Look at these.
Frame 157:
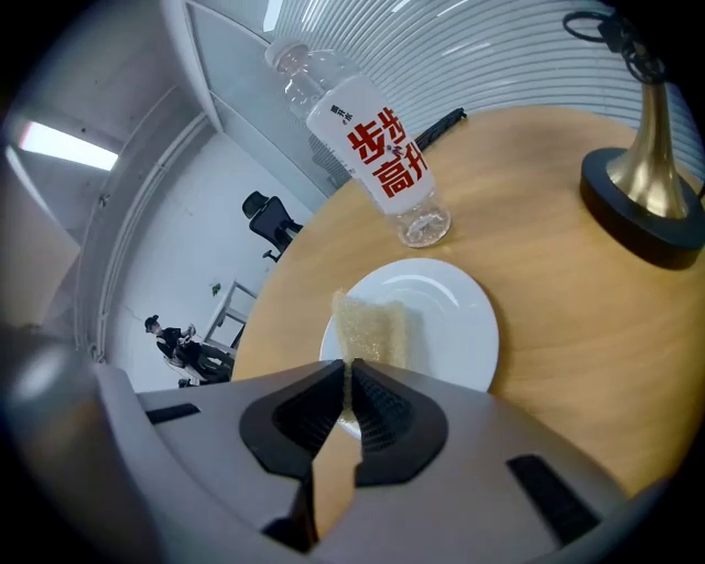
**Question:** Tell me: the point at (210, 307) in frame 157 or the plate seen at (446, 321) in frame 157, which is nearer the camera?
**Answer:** plate seen at (446, 321) in frame 157

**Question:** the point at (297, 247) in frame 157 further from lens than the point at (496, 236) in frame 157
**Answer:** yes

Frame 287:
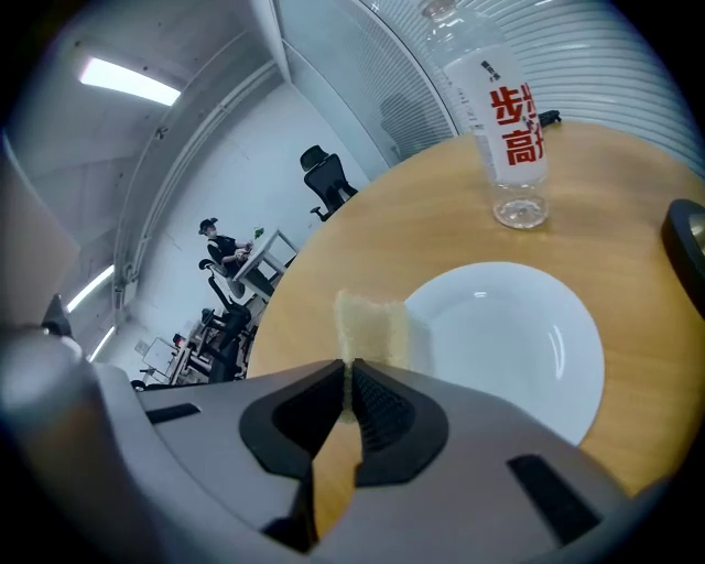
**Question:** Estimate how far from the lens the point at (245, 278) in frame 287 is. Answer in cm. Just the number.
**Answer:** 190.2

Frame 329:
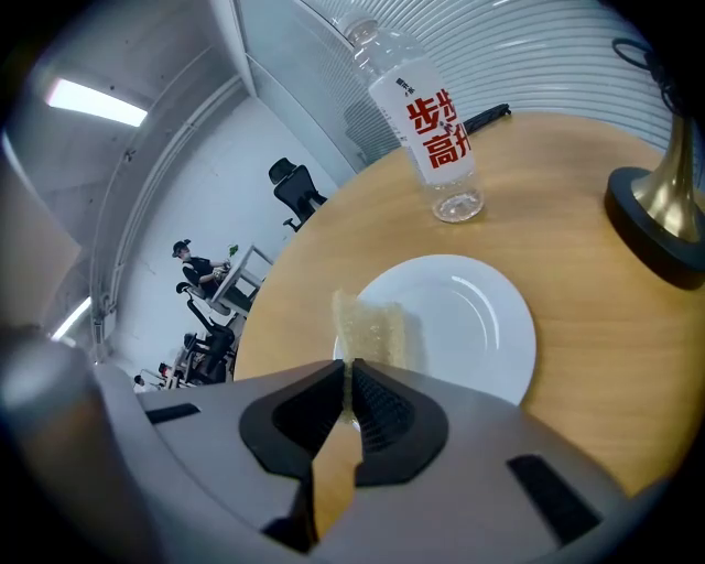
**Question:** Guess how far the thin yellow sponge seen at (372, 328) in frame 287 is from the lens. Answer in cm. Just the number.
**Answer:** 12.3

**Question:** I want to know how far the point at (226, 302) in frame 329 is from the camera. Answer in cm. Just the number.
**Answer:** 175.8

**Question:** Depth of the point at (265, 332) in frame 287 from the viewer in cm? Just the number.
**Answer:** 31.8

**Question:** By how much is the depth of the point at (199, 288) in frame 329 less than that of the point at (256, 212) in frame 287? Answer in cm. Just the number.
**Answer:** 83.8

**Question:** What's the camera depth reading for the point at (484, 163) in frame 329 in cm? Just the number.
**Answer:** 19.5

